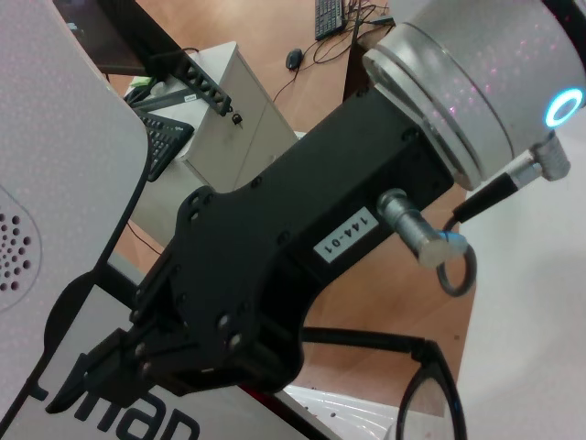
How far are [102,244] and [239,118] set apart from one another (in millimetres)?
948

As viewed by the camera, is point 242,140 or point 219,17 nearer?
point 242,140

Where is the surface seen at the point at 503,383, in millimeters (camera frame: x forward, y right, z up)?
(386, 141, -112)

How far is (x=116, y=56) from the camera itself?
104.4 centimetres

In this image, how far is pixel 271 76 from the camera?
2160 mm

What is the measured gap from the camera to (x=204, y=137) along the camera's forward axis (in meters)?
1.088

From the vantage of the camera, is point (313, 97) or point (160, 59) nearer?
point (160, 59)

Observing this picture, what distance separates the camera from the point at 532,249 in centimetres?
42.9

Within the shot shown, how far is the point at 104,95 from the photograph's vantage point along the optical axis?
26.6 cm

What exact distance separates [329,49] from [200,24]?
852 mm

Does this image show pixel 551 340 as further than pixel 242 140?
No

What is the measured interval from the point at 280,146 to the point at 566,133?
90.4 centimetres

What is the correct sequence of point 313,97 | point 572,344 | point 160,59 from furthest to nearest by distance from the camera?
point 313,97, point 160,59, point 572,344

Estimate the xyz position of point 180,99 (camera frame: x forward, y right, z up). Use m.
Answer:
(1.159, -0.247, 0.254)

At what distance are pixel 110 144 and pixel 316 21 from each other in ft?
6.489

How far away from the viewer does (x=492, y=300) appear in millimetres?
422

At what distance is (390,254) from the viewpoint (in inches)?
54.04

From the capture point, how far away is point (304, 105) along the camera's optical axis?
1.999 metres

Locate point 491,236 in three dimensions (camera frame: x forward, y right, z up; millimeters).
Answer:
(452, 155, -13)

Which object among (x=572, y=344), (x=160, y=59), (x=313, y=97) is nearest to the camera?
(x=572, y=344)

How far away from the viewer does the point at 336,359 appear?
4.211 ft

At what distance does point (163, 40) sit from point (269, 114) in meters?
0.300

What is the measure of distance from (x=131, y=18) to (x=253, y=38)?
1400 mm
